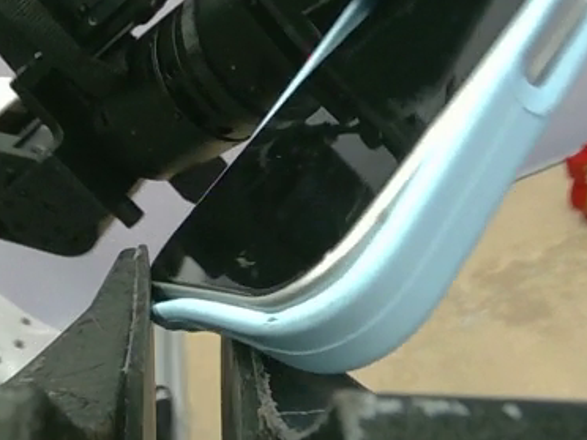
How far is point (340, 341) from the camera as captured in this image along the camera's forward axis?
78mm

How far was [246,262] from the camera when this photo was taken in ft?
0.428

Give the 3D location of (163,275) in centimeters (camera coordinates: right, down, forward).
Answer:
(-2.5, 1.1, 13.0)

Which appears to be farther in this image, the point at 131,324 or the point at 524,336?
the point at 524,336

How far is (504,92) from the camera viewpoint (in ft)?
0.272

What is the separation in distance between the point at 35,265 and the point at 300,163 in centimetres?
68.6

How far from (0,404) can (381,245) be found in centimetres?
5.1

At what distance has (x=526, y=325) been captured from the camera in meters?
0.571

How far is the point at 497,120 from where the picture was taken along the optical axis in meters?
0.083

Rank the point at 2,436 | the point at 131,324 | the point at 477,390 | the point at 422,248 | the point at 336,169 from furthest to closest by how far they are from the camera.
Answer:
1. the point at 477,390
2. the point at 336,169
3. the point at 131,324
4. the point at 422,248
5. the point at 2,436

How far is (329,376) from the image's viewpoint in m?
0.086

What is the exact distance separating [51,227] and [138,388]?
0.228 m

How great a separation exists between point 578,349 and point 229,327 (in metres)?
0.497

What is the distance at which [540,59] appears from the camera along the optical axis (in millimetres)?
86

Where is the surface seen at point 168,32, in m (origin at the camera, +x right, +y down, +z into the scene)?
(-0.044, -0.065, 0.231)

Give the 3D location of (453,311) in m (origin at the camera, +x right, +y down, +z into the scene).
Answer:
(0.133, 0.077, 0.610)

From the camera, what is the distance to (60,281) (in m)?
0.773

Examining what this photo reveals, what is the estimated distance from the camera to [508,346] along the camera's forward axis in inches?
22.05

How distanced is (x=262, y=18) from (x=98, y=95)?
9.3 cm

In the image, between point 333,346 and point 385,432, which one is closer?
point 385,432

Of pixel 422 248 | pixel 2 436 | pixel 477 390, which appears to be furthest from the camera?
pixel 477 390

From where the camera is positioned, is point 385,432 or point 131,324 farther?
point 131,324

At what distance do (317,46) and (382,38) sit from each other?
2.2 cm
